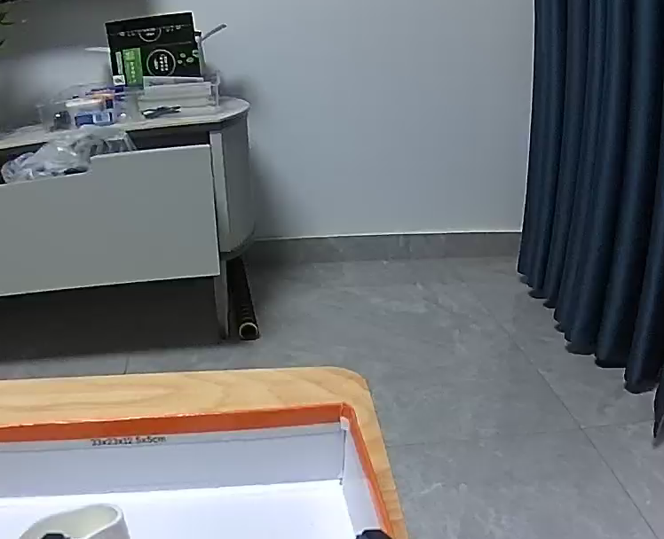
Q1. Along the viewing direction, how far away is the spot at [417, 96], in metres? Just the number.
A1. 1.58

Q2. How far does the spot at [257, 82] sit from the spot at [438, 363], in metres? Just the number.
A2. 0.76

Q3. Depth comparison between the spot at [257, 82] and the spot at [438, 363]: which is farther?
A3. spot at [257, 82]

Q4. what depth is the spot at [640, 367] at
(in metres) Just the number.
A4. 1.14

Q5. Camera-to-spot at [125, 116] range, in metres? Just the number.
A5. 1.21

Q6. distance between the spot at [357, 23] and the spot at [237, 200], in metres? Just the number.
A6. 0.57

